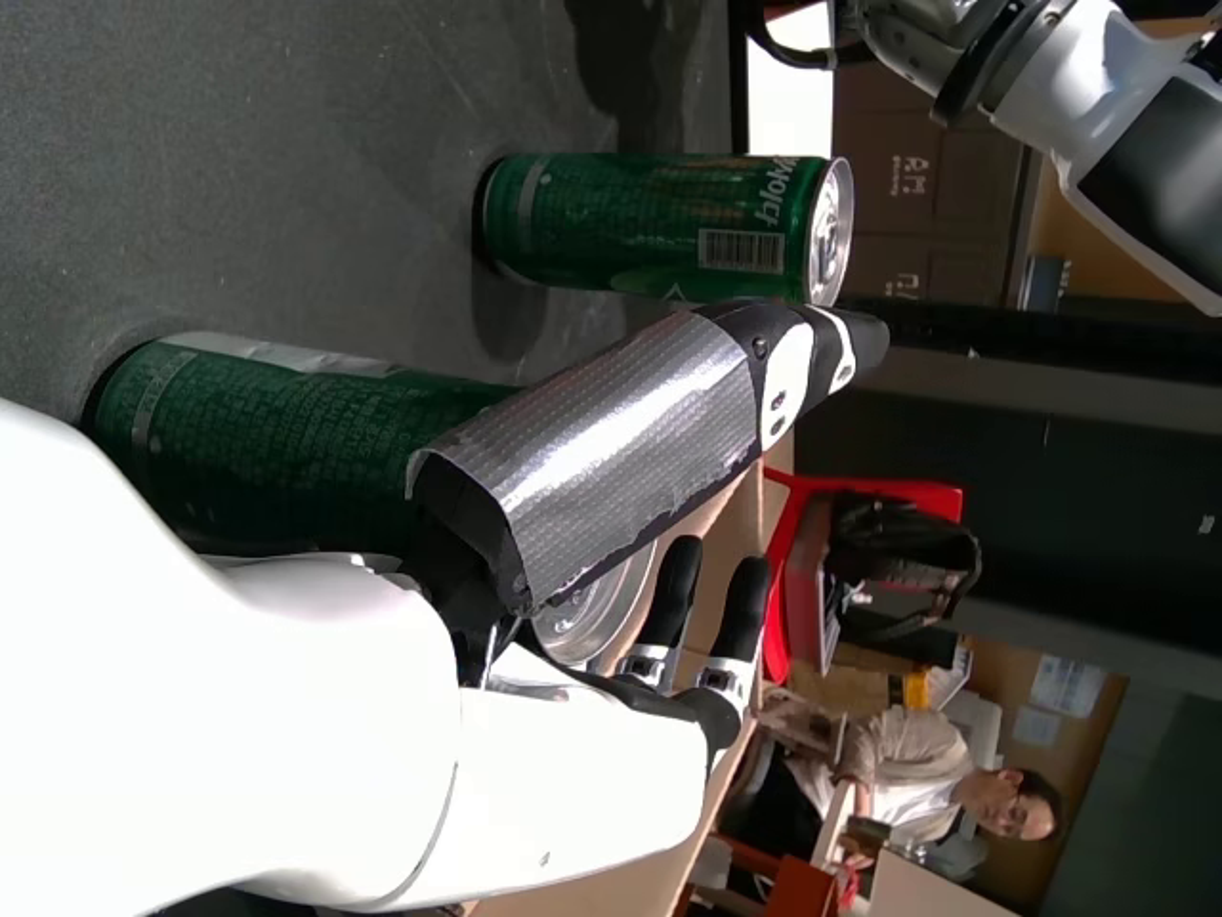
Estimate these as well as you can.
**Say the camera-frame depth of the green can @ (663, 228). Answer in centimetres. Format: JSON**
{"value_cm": 24.5}

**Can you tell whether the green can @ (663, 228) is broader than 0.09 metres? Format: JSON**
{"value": false}

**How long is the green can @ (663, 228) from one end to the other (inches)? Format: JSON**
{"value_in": 5.2}

